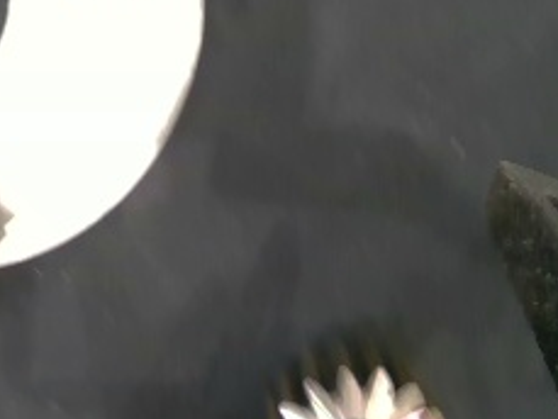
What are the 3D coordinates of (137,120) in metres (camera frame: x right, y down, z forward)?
(-0.035, -0.022, 0.192)

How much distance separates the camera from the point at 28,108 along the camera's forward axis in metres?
0.187

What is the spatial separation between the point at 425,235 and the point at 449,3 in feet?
0.184

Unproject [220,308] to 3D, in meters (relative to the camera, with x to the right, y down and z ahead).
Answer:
(-0.016, 0.026, 0.211)

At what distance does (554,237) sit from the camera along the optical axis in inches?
4.48

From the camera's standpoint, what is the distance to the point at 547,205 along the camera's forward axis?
119mm

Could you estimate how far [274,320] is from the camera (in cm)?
21.3

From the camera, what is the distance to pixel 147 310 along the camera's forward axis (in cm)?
20.9

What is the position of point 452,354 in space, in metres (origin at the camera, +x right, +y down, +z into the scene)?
(0.043, 0.038, 0.219)

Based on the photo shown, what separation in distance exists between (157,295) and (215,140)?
0.145 ft

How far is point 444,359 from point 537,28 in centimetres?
8.5

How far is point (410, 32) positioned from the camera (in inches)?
7.78

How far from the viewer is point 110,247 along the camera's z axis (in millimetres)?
204

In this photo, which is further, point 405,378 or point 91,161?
point 405,378

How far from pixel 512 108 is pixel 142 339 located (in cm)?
10.8

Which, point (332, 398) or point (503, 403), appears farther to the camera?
point (503, 403)

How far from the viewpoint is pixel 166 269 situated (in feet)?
0.679

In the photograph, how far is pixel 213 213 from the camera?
0.204 meters

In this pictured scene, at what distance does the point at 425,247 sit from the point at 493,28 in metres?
0.055

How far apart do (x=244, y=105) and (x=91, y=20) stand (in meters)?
0.043
